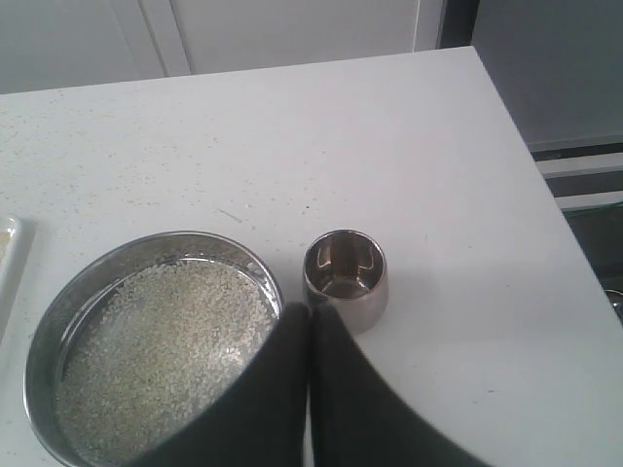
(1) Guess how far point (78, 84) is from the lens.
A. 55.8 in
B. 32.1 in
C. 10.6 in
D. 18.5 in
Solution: B
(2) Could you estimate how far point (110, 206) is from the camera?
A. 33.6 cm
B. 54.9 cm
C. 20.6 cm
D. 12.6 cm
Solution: B
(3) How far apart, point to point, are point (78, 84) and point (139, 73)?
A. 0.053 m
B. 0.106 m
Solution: B
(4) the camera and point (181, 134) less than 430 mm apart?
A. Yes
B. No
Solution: B
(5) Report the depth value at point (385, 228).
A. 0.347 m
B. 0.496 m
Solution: B
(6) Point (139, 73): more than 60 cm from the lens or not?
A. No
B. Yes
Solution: B
